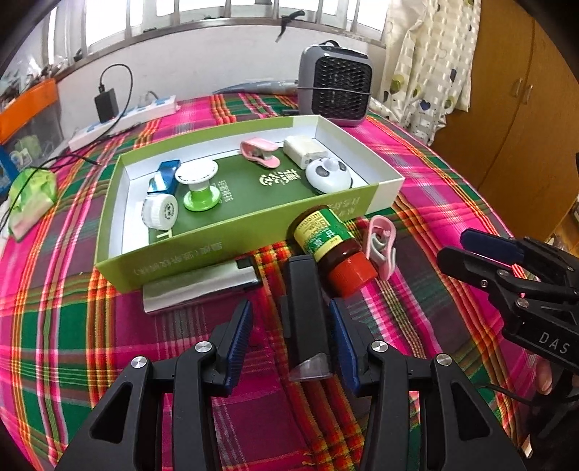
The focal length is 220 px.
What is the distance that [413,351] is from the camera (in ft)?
0.376

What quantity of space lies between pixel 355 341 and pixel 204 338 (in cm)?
8.2

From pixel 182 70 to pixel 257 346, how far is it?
0.668 metres

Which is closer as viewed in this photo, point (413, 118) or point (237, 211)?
point (237, 211)

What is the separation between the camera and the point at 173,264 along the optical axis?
0.121 m

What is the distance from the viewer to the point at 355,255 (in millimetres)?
123

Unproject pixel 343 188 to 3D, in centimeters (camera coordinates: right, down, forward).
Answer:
(4.9, -5.1, 19.0)

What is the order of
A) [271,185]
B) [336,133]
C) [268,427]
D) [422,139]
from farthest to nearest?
[422,139] → [336,133] → [271,185] → [268,427]

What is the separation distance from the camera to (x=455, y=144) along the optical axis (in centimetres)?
72.2

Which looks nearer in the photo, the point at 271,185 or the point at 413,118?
the point at 271,185

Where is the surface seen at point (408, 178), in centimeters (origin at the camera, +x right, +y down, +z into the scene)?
(14.6, -8.3, 23.7)

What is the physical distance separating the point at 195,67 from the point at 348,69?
45.4 centimetres

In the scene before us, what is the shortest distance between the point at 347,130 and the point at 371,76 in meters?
0.100

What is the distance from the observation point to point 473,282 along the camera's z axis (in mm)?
95

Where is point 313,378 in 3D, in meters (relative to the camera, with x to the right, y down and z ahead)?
(0.011, 0.060, 0.088)

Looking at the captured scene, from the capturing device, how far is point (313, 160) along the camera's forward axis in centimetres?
21.3

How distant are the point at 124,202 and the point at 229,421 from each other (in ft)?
0.648

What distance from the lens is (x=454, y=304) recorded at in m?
0.137

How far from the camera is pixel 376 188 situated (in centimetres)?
16.1

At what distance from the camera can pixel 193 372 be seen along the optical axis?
0.203 ft

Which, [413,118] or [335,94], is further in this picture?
[413,118]

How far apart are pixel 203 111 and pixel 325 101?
8.80 inches

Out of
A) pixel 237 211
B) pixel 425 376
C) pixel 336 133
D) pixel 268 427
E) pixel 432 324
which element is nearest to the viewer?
pixel 425 376
